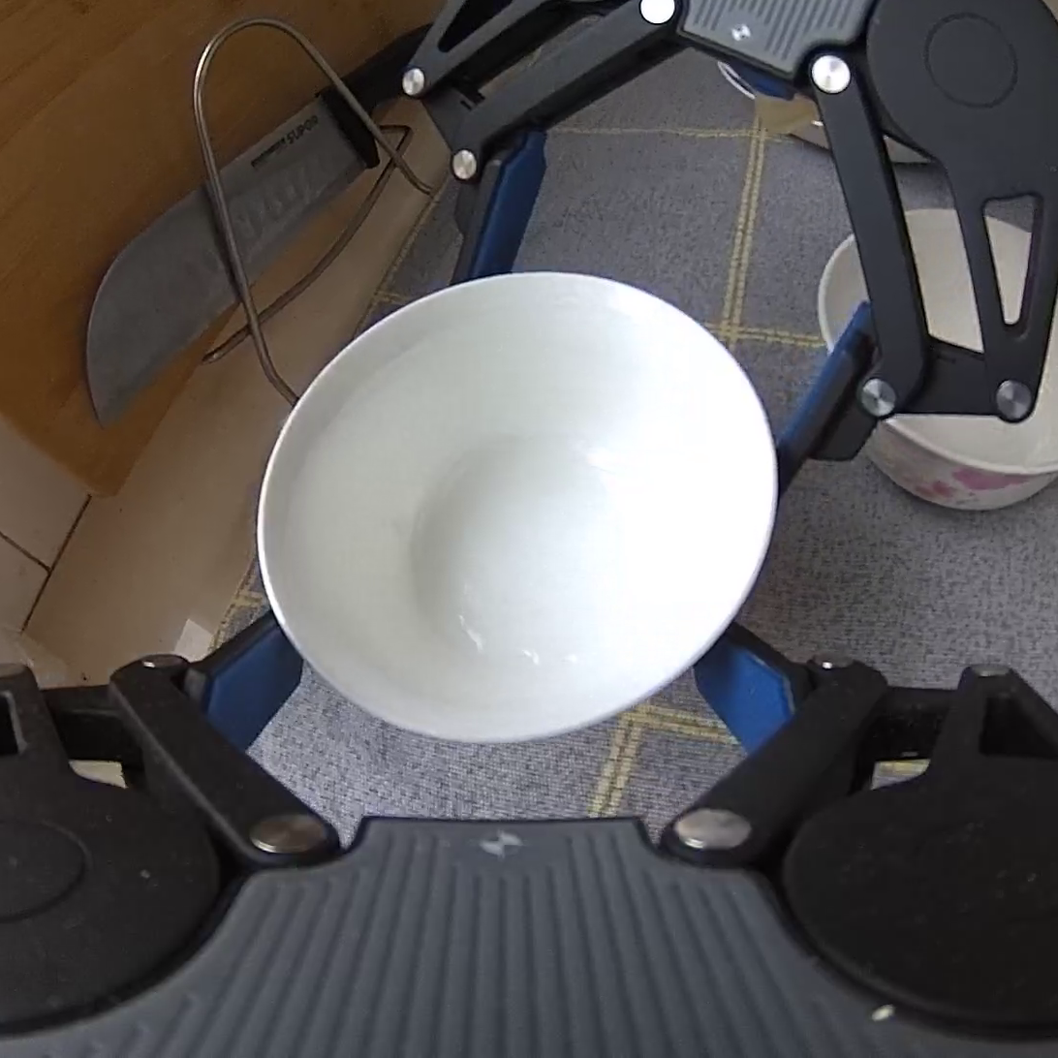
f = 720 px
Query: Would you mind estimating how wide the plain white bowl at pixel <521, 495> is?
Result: 0.105 m
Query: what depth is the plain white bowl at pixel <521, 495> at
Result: 0.175 m
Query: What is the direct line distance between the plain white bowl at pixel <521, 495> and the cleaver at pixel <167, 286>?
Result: 0.163 m
